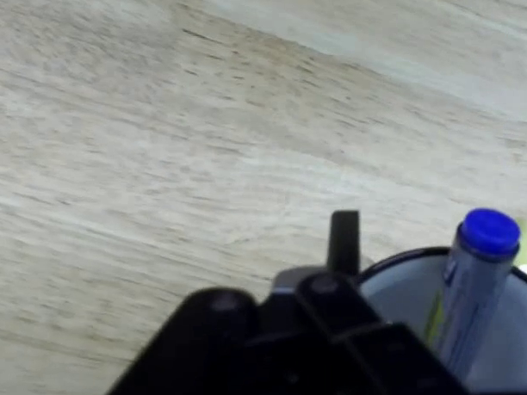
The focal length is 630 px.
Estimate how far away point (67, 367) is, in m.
0.247
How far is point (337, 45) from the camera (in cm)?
30.6
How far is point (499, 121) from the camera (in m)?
0.314
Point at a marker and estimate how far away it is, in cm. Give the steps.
Pixel: (471, 292)
Edge pixels: (444, 284), (498, 302)
Size in the image = √((498 − 444)² + (302 − 284)²) = 57 px
Real size ≈ 1.6 cm
Depth = focal length × real size ÷ size in the image = 630 × 1.6 ÷ 57 = 17.7 cm
